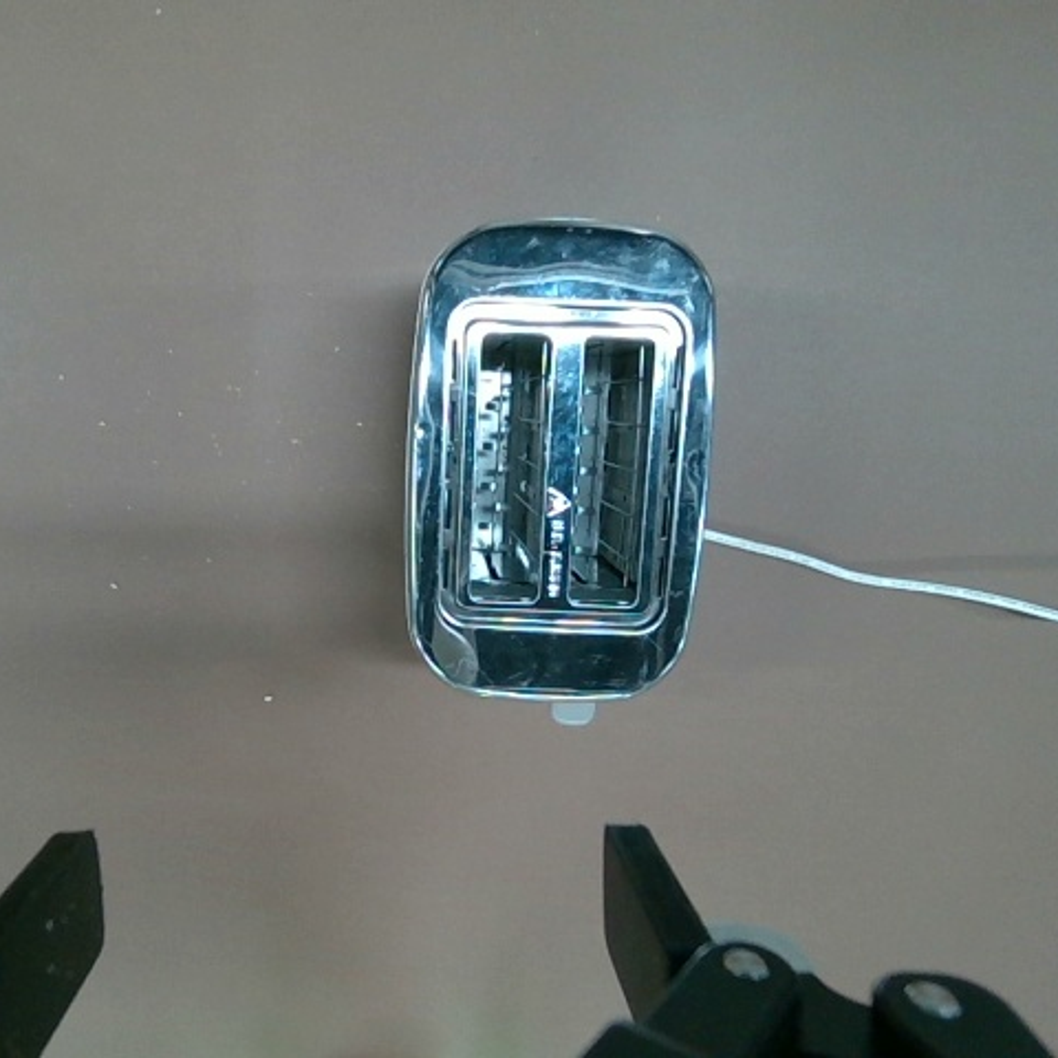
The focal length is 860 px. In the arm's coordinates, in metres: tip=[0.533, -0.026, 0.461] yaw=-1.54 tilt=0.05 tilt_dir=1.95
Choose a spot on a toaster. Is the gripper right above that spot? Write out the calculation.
Toaster: pixel (563, 492)
Going straight down, the gripper lands at: (408, 573)
Gap right in the picture ~ 0.079 m
Gap up in the picture ~ 0.043 m
Picture right, in the arm's axes = (cos(yaw), sin(yaw)) = (cos(-1.54), sin(-1.54)) = (0.031, -1.000)
Picture up, in the arm's axes = (-sin(yaw), cos(yaw)) = (1.000, 0.031)
Move = gap right * picture right + gap up * picture up = 0.079 * (0.031, -1.000) + 0.043 * (1.000, 0.031) = (0.045, -0.078) m
New position = tip + move = (0.533, -0.026) + (0.045, -0.078) = (0.578, -0.104) m
Distance to move = sqrt(0.045**2 + (-0.078)**2) = 0.090 m
Lined up (within 0.02 m)? 0.090 >= 0.02, so no
